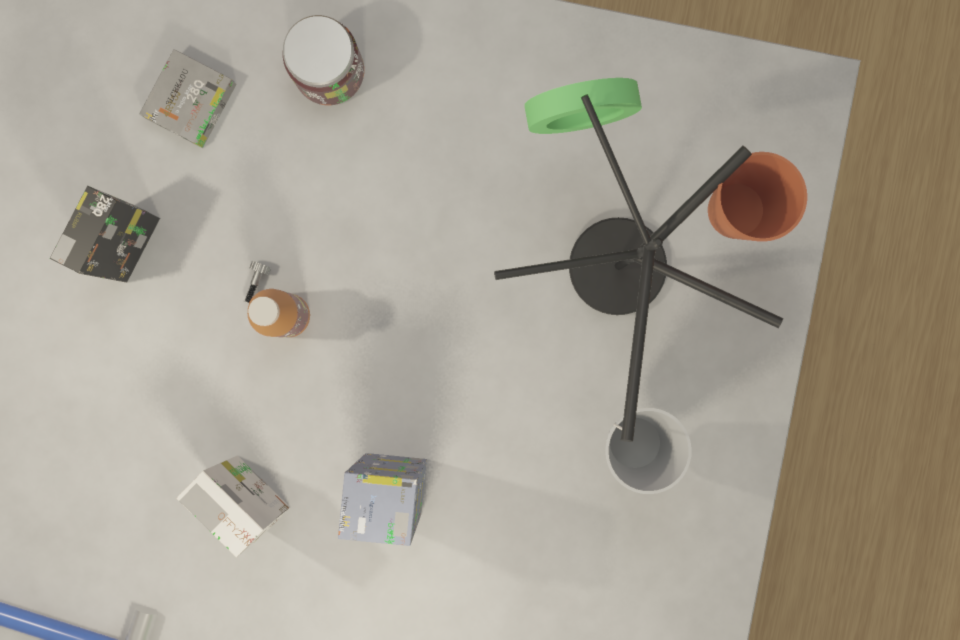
Operator: What's the distance to pixel (587, 300) from the camera position, in mm?
Robot: ~1307 mm
Operator: 2300 mm — is the bottle located at (278, 313) closer than that to the camera?
Robot: yes
Operator: what depth is pixel (674, 423) at
I need it in mm.
Robot: ~1141 mm
Operator: depth from camera for the cup located at (759, 199)
I need it in mm.
Robot: ~1160 mm
Operator: Determine the distance from the box located at (233, 504) to the cup located at (759, 199). I need it in mm.
Robot: ~626 mm
